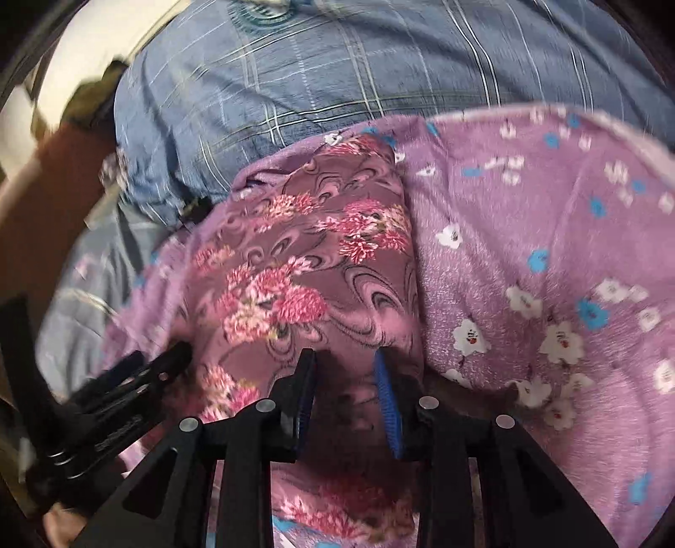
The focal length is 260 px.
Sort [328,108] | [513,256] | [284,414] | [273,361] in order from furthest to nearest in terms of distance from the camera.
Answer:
[328,108] > [513,256] > [273,361] > [284,414]

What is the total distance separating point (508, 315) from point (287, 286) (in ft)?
0.407

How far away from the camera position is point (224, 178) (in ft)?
1.255

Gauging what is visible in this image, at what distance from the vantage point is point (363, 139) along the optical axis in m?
0.208

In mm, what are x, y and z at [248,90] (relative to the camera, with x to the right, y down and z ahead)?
(-136, -287, 277)

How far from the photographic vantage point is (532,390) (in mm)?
86

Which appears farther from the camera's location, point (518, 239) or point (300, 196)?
point (300, 196)

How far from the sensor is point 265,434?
0.067 m

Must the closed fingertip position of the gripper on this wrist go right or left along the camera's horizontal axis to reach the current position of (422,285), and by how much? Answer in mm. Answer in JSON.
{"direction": "right", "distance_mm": 49}

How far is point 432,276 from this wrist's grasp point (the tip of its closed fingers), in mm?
77

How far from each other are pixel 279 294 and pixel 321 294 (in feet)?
0.084

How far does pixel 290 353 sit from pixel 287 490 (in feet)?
0.216

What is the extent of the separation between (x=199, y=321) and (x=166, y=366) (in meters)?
0.041

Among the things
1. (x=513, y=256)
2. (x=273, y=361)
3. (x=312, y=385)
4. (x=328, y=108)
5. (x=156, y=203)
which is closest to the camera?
(x=312, y=385)

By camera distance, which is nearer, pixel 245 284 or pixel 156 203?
pixel 245 284

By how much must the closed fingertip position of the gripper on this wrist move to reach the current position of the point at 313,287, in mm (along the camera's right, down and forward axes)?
(-16, -37, 9)

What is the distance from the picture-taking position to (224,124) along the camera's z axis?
1.037 ft

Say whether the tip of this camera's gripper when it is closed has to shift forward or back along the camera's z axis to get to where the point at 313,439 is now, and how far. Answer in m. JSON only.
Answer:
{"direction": "back", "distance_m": 0.036}

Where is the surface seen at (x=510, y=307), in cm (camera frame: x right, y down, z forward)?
(9.2, 1.1, 12.0)

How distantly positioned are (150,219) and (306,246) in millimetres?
448

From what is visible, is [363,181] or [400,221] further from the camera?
[363,181]

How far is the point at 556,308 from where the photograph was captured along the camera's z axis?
0.096 metres

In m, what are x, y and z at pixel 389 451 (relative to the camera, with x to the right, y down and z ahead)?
(0.018, 0.063, 0.085)

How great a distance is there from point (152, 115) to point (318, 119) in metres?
0.358

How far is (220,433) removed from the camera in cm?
6.6

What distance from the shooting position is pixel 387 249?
0.493 feet

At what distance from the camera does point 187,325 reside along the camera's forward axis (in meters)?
0.161
